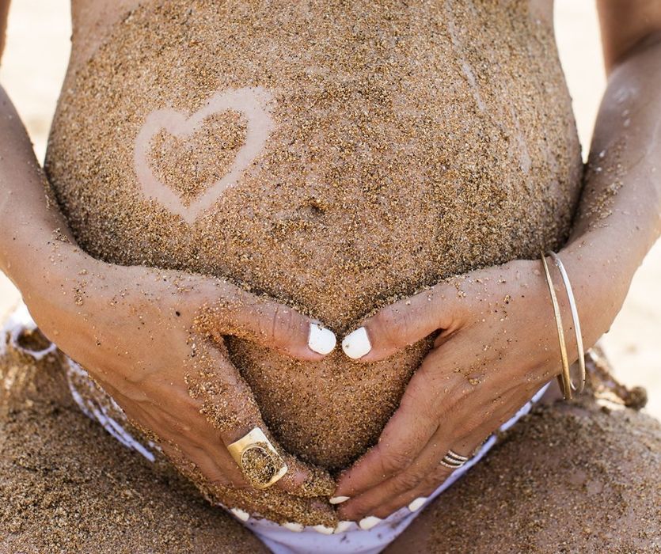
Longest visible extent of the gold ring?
2.5cm
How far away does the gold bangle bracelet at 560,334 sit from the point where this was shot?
52.7cm
